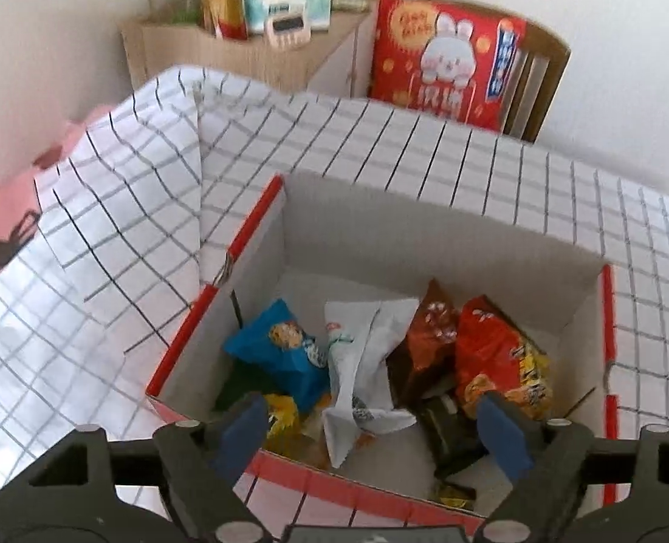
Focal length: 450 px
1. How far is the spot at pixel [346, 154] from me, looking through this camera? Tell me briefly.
Along the camera's viewing axis, the spot at pixel [346, 154] is 55.6 centimetres out.
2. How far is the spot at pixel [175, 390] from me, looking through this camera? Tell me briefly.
Along the camera's viewing axis, the spot at pixel [175, 390] is 26.5 centimetres out.
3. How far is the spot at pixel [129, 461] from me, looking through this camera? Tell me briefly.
Along the camera's viewing axis, the spot at pixel [129, 461] is 8.5 centimetres out.
